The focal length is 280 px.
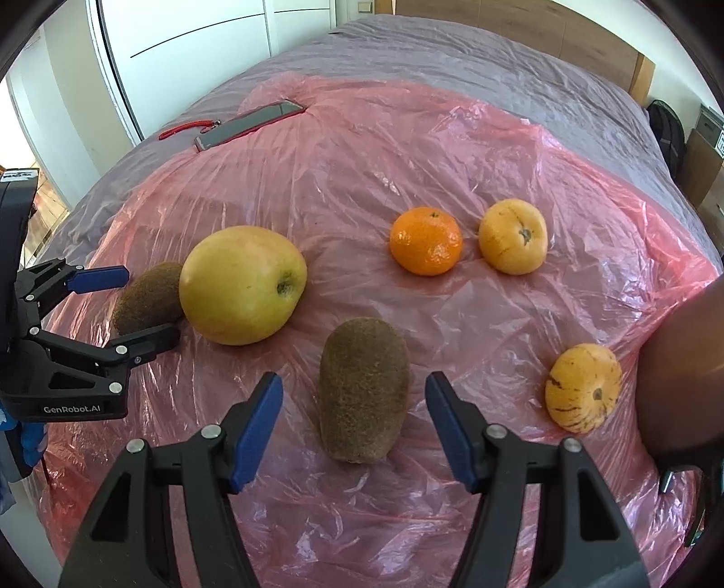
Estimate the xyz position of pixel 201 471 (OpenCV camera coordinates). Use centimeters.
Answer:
(-4.0, 4.4, 5.5)

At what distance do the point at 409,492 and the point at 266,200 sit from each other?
0.682ft

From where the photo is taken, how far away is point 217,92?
401mm

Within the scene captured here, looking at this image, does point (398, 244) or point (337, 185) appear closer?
point (398, 244)

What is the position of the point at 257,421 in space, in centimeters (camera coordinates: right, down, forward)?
(-3.2, 4.0, 8.4)

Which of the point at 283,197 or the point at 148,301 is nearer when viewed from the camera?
the point at 148,301

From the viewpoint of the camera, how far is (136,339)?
120 millimetres

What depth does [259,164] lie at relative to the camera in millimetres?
218

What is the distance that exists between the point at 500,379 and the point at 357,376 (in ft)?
0.26

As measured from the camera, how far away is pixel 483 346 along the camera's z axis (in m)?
0.14

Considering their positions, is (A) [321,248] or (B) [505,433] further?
(A) [321,248]

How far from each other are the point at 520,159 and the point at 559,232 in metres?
0.09

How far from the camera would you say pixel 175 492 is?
4.08 inches

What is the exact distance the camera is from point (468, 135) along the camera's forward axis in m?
0.22

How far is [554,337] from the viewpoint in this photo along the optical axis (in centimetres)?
13.7

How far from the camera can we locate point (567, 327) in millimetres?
138

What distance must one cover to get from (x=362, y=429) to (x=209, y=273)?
3.99 inches
